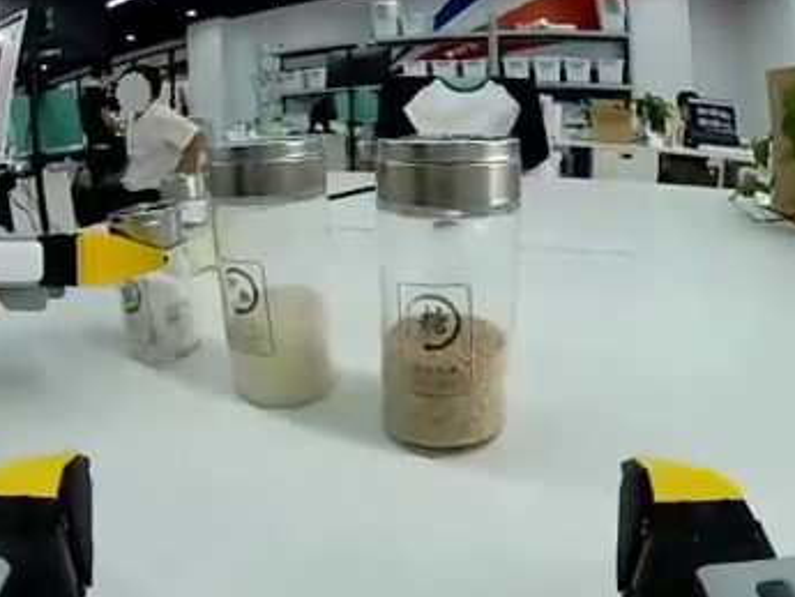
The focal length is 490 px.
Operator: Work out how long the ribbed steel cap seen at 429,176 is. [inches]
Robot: 2
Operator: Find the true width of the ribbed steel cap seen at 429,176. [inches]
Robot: 1
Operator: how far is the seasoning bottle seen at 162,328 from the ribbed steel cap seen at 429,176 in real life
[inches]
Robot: 7
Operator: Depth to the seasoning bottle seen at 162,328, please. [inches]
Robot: 10
